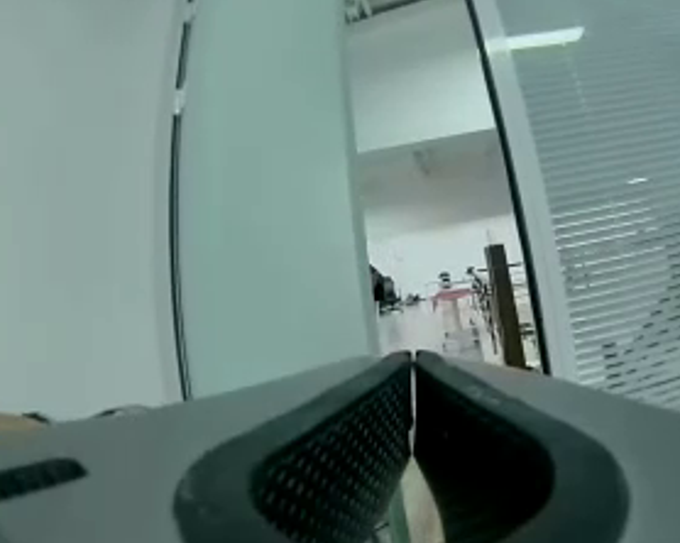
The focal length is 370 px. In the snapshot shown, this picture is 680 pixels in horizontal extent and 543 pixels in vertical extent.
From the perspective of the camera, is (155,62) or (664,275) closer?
(664,275)

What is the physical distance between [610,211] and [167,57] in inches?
52.07

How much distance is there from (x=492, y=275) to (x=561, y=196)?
1.84 metres

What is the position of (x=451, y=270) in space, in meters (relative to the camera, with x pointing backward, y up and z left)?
(-3.311, -0.013, -0.999)

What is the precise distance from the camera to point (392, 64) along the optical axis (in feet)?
8.85

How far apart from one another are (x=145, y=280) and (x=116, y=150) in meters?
0.42

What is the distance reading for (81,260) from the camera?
102.1cm

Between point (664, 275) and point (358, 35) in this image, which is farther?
point (358, 35)

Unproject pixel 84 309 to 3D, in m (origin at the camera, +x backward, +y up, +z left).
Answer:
(-1.022, -0.138, 0.727)

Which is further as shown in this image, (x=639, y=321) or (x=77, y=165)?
(x=77, y=165)

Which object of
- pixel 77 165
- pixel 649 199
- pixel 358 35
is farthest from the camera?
pixel 358 35

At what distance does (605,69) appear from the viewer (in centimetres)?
63.3

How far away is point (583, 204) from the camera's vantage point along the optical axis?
2.222ft

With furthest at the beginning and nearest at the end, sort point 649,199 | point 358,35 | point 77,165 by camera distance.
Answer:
point 358,35
point 77,165
point 649,199

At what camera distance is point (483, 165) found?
312.0 centimetres

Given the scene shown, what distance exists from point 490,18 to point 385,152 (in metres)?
2.14

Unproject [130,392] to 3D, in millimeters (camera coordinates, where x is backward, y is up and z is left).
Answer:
(-1041, -358, 588)

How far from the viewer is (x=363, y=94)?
2777 millimetres

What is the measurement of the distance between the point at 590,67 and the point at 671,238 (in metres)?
0.45

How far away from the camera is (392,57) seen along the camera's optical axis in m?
2.69

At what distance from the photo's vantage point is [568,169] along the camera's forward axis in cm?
68.2

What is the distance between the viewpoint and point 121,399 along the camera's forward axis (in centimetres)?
104.7

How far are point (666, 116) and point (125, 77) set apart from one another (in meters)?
1.59
